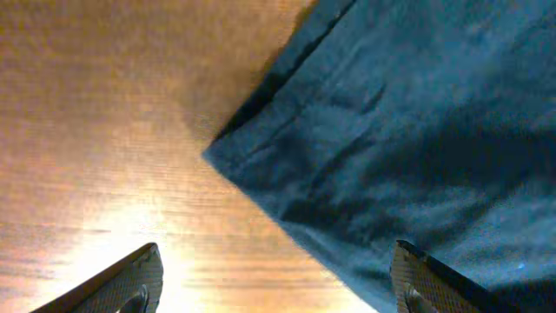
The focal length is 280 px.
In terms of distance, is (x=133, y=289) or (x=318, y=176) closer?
(x=133, y=289)

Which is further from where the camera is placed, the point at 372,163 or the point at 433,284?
the point at 372,163

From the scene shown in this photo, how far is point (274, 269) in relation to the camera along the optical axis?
153mm

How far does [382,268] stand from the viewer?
5.94 inches

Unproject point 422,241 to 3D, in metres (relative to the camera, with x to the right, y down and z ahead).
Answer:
(0.076, 0.044, 0.147)

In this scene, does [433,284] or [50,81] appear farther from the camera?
[50,81]

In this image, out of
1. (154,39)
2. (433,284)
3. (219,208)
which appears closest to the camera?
(433,284)

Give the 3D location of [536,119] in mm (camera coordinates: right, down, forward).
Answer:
(119, -18, 129)

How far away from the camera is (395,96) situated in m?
0.12

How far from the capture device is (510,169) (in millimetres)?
136

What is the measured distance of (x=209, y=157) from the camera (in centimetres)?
13.2

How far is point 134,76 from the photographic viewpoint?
120mm

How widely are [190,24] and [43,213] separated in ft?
0.39

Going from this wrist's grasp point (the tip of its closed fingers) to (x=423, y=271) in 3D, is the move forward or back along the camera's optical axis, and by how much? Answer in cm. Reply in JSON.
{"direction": "back", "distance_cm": 2.0}

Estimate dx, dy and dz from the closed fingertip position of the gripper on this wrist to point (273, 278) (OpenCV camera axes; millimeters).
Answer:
(-2, 33, 59)

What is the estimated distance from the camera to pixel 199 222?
14.3 cm

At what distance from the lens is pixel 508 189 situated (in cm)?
13.9

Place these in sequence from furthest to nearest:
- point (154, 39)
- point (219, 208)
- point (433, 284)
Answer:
point (219, 208) → point (154, 39) → point (433, 284)

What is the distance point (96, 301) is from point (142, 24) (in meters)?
0.10

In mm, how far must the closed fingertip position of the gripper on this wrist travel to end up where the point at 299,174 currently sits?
49

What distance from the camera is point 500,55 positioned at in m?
0.12

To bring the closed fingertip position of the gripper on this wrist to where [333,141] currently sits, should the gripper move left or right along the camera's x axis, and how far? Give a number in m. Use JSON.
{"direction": "right", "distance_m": 0.026}

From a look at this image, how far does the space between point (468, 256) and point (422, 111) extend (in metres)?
0.09

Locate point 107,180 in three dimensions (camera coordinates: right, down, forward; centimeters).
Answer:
(-8.3, 1.1, 13.5)

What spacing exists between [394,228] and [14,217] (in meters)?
0.19

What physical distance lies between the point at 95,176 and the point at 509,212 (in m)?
0.21

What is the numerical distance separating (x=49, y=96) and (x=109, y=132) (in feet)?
0.09
